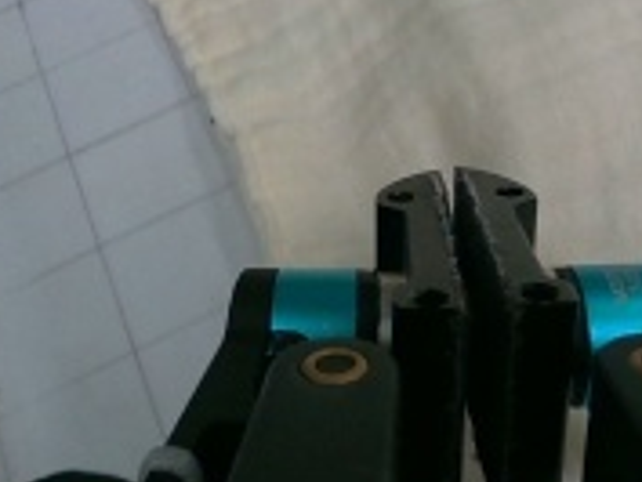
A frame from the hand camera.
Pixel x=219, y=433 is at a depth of 2.9 inches.
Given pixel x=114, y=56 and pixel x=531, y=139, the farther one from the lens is pixel x=114, y=56.
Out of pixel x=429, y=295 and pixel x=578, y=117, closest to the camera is pixel x=429, y=295.
